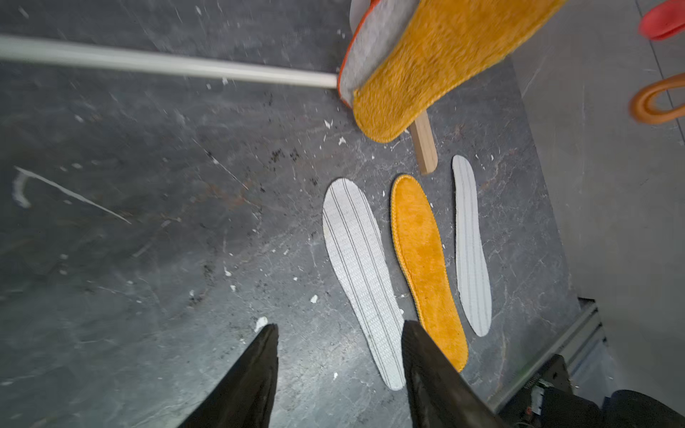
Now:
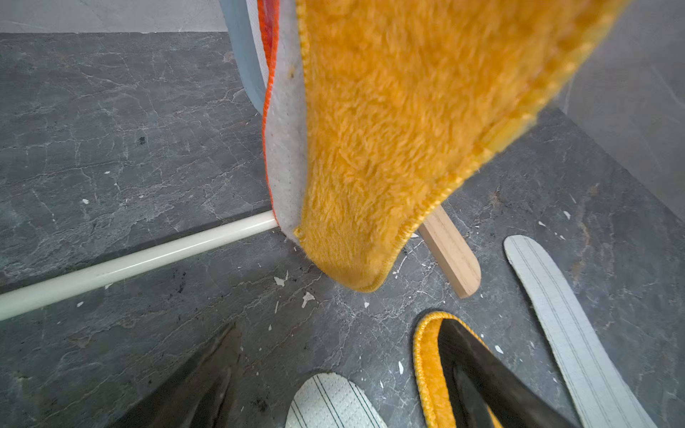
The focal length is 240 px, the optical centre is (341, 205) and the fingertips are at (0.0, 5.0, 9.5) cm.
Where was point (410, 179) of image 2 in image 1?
[450, 69]
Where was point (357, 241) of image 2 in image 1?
[401, 102]
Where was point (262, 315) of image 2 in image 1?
[316, 139]
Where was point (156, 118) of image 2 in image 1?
out of view
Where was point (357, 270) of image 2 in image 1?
[389, 123]
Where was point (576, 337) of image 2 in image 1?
[468, 213]
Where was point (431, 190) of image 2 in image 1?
[456, 78]
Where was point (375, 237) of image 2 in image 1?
[416, 99]
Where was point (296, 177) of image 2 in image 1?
[374, 54]
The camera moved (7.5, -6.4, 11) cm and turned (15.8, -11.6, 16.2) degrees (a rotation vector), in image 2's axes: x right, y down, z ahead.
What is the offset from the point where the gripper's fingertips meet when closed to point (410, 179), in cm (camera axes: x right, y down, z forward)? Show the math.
In image 1: (450, 69)
Lens distortion: small, but non-square pixels can throw off triangulation
Estimated depth ≈ 7.8 cm
Right of the camera = (x - centre x) × depth / focal length = (410 - 341) × 7.8 / 240 = 2.2 cm
Down from the camera = (y - centre y) × depth / focal length = (179 - 205) × 7.8 / 240 = -0.8 cm
Offset = (right, down, depth) - fingertips = (2.2, -0.8, 7.8) - (0.0, 5.0, 9.5) = (2.2, -5.8, -1.7) cm
Between the fingers? no
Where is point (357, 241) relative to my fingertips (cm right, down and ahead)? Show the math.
In image 1: (401, 102)
Lens distortion: small, but non-square pixels can throw off triangulation
Estimated depth ≈ 11.7 cm
Right of the camera = (x - centre x) × depth / focal length = (357 - 341) × 11.7 / 240 = 0.8 cm
Down from the camera = (y - centre y) × depth / focal length = (241 - 205) × 11.7 / 240 = 1.8 cm
Offset = (right, down, depth) - fingertips = (0.8, 1.8, 11.7) - (0.0, 5.0, 9.5) = (0.8, -3.2, 2.2) cm
Between the fingers? no
